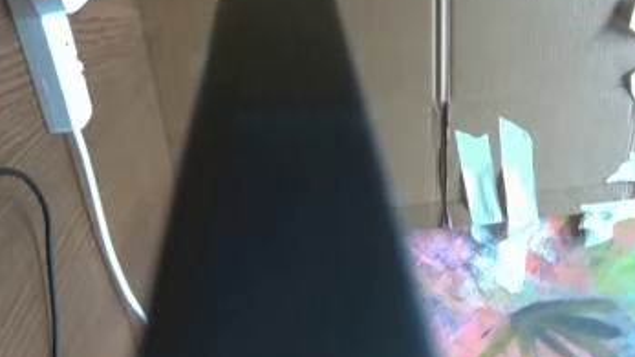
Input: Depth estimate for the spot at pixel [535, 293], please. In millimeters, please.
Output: 1142 millimeters.
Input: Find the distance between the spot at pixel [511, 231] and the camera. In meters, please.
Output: That's 1.079 meters.
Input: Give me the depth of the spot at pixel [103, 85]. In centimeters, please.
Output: Close to 67.2 centimeters.
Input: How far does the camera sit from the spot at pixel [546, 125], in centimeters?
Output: Depth: 99.9 centimeters.
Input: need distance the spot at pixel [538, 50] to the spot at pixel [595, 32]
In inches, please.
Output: It's about 3.4 inches.
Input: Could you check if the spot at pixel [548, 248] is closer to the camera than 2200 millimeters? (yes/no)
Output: yes
